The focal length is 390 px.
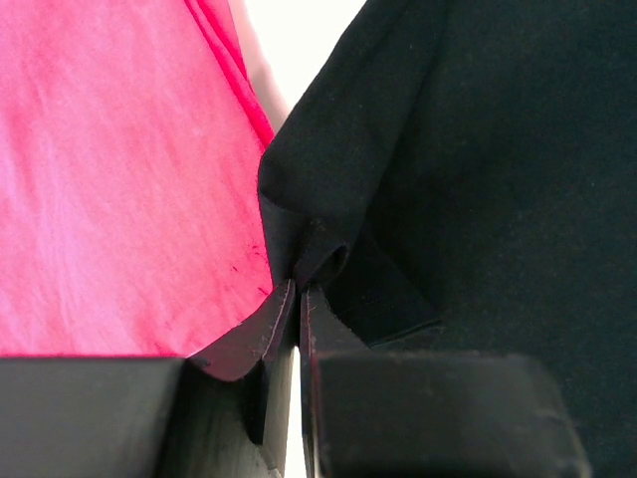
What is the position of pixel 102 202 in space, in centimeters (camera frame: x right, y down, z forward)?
(-10.7, -2.2, 19.5)

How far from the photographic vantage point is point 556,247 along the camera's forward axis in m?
0.203

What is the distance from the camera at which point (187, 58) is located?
0.578ft

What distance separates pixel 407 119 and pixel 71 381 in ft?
0.675

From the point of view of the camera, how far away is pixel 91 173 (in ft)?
0.634

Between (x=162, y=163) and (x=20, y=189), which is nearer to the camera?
(x=162, y=163)

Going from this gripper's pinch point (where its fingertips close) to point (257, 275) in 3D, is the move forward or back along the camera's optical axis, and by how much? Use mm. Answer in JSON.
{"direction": "forward", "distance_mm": 46}

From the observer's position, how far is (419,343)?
0.235 m

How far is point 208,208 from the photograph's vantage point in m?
0.186

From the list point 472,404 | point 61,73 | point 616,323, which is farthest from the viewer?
point 616,323

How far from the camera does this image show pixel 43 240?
0.220 meters

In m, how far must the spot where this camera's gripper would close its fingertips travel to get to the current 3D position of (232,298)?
0.064

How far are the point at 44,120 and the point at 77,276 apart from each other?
0.272 ft

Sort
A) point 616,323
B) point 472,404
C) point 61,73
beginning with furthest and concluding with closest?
point 616,323 → point 61,73 → point 472,404

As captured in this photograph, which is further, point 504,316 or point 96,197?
point 504,316

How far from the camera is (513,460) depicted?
2.8cm

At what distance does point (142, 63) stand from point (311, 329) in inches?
6.06

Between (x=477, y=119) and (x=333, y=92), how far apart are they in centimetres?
8.0

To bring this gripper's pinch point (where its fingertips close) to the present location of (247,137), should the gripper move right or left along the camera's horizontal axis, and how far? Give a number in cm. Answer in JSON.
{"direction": "left", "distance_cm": 2.6}

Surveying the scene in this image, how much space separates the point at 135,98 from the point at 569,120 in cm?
20.9

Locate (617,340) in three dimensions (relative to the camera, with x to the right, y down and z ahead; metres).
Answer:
(0.163, 0.051, 0.206)

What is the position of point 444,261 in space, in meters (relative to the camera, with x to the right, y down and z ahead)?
(0.076, 0.009, 0.226)

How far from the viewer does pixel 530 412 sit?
1.21 inches

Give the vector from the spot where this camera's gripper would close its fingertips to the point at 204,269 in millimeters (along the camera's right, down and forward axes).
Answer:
(-49, -5, 45)

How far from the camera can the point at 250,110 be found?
0.183 meters

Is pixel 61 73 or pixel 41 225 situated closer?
pixel 61 73

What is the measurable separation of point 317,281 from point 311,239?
0.016m
